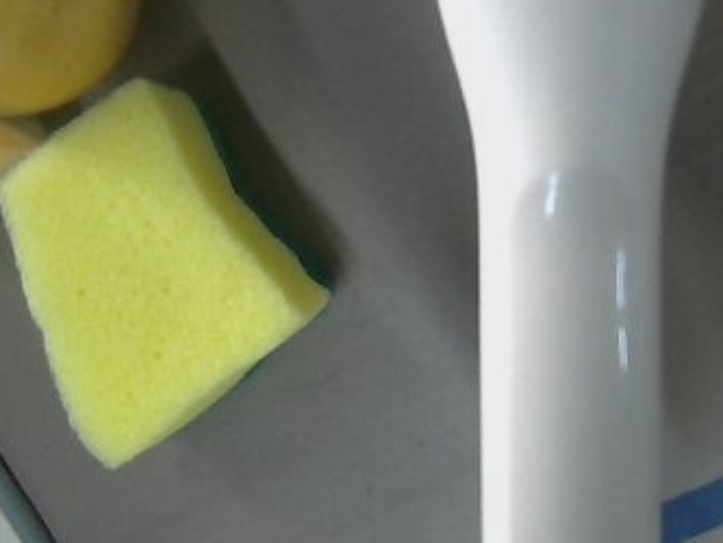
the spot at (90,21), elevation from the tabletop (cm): 1.6
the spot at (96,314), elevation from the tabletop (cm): 1.8
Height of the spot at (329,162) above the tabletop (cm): 0.0
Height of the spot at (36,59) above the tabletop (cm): 1.9
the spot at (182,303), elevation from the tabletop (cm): 1.8
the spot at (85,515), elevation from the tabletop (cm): 0.0
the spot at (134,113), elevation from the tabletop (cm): 1.6
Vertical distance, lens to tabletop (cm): 20.5
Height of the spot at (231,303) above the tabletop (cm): 1.8
